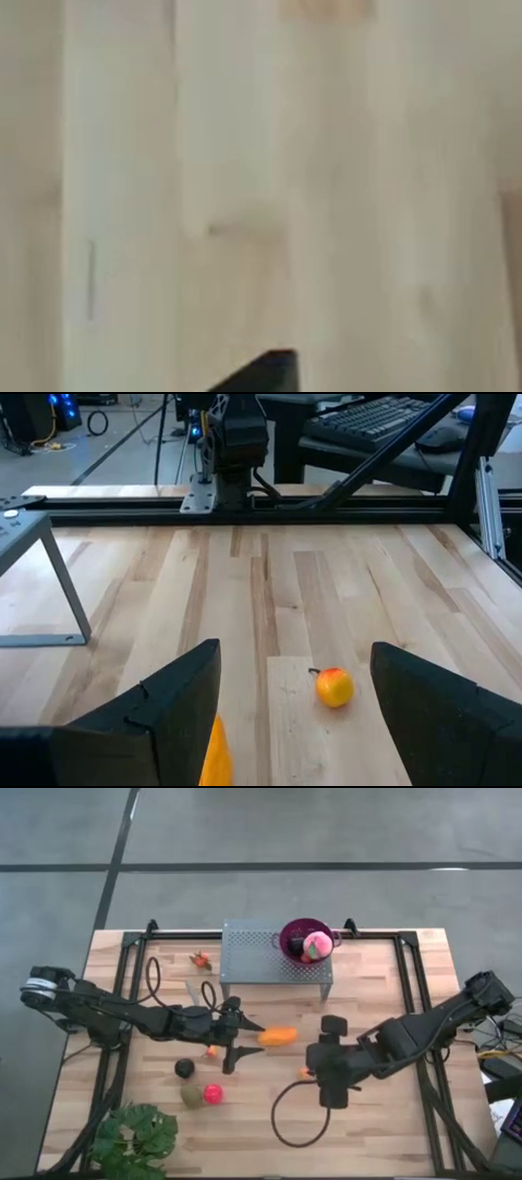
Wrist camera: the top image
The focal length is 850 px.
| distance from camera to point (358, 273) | 13.4 in |
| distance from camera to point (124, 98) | 14.4 in |
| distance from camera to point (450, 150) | 14.0 in |
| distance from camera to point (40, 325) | 13.3 in |
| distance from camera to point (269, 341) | 13.2 in |
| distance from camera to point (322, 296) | 13.3 in |
